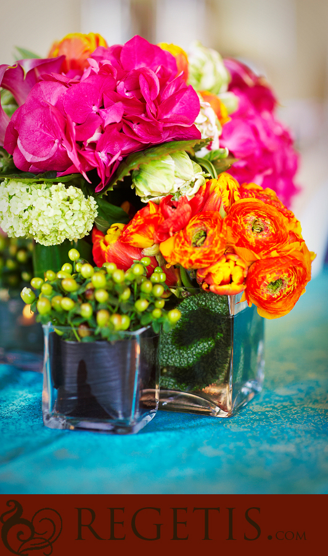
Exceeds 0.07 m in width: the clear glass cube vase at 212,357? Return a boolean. true
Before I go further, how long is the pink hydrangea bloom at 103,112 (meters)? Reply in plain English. I make the pink hydrangea bloom at 103,112 about 0.166 m.
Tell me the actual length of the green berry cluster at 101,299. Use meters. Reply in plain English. Approximately 0.124 m.
